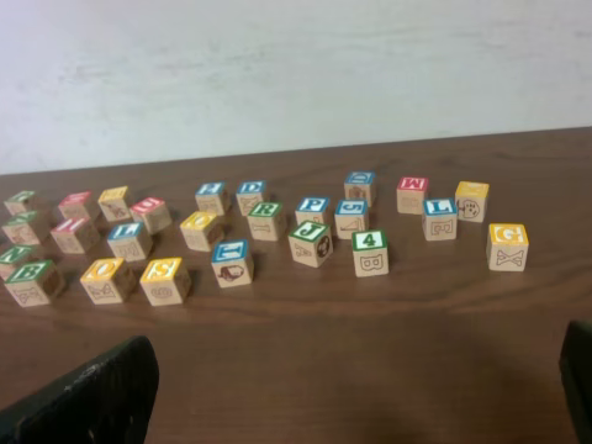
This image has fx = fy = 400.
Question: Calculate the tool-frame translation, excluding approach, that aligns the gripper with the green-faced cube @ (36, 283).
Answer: Move 28.9 cm to the left and 13.3 cm down.

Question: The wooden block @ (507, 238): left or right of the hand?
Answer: The wooden block @ (507, 238)? right.

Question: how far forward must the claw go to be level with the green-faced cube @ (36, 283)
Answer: 23.4 cm.

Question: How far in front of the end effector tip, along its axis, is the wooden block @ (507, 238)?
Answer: Estimated 23.2 cm.

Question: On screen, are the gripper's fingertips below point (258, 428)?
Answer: No.

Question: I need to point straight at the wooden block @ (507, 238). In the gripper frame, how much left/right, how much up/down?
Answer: In the tool frame, pointing the fingers straight at the wooden block @ (507, 238) calls for a shift of 13.4 cm to the right and 8.5 cm down.

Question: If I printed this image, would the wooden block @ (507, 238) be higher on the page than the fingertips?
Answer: Yes.

